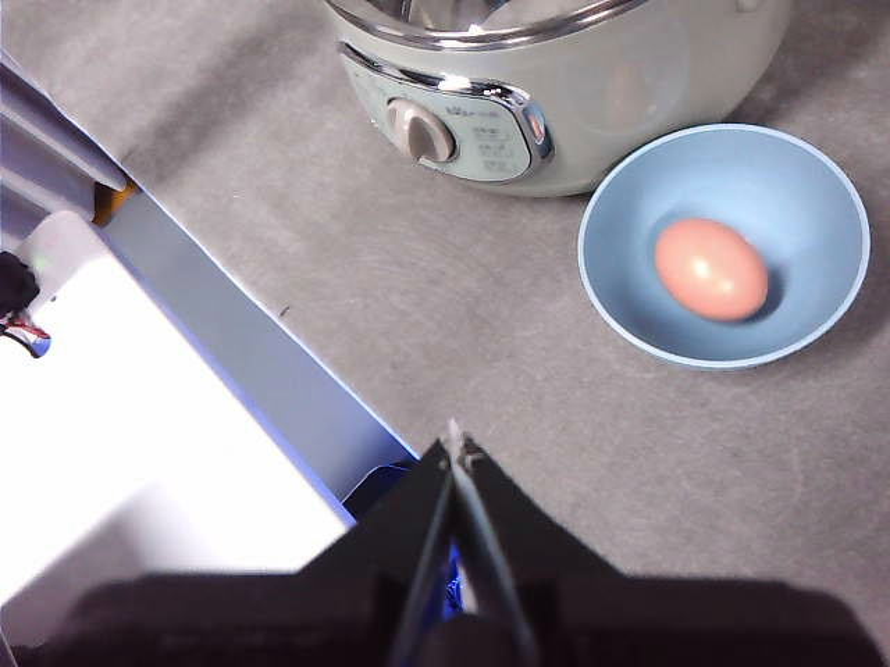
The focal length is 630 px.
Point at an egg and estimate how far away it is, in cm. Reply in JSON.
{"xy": [709, 267], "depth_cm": 29.9}
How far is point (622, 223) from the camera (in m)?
0.324
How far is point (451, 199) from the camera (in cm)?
40.1
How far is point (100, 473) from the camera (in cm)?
40.3
